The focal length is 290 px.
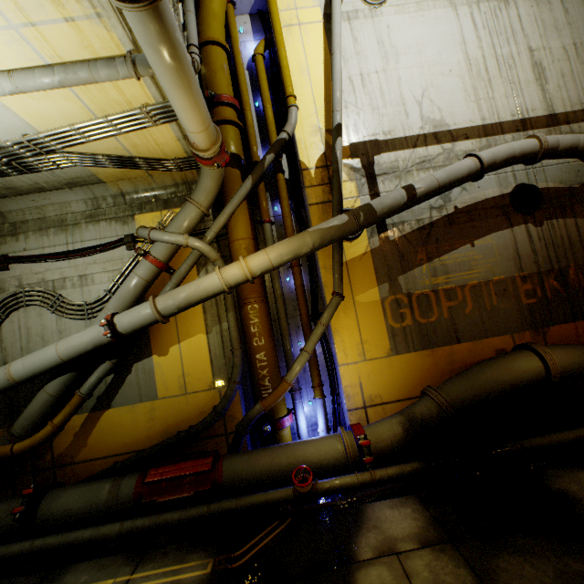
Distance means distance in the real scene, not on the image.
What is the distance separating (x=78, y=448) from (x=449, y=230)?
10254 mm

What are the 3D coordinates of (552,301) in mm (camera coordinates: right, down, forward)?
(6503, 239, 7289)

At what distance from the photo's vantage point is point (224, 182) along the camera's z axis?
7.14 meters

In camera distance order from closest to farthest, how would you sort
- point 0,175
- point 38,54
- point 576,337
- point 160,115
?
point 38,54 < point 160,115 < point 0,175 < point 576,337

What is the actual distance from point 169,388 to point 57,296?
11.2ft

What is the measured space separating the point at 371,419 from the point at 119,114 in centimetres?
786

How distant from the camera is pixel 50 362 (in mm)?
5684

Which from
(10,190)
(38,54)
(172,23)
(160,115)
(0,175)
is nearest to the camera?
(172,23)

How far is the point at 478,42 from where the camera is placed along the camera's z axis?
7949mm

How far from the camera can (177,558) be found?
441cm

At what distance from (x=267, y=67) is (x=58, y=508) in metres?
11.3

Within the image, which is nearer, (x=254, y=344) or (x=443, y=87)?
(x=254, y=344)

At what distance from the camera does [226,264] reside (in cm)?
762

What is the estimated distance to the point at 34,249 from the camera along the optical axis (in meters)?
7.07

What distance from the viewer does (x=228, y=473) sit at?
18.1ft

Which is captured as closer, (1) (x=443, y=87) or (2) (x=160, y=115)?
(2) (x=160, y=115)

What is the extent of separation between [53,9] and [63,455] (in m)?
8.07

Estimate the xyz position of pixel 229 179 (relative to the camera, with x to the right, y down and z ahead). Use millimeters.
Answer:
(-1522, -2744, 7109)

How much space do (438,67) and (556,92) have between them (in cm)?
325

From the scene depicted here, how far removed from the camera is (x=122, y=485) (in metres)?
5.55

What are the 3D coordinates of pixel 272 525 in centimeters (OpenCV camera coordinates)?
(-32, 382, 478)

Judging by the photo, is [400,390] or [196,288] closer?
[196,288]

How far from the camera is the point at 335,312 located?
7.12 meters
